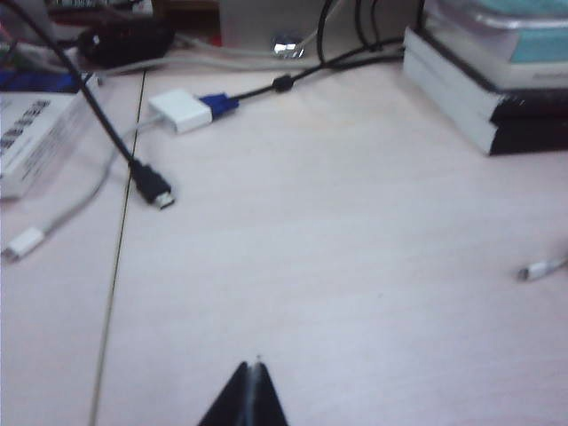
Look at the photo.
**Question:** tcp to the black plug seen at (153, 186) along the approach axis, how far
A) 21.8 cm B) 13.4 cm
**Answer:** A)

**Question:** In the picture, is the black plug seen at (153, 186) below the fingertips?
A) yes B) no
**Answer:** B)

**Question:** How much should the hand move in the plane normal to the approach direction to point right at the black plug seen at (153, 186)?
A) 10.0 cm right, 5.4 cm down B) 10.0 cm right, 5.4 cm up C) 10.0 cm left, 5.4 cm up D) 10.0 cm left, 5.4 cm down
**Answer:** D)

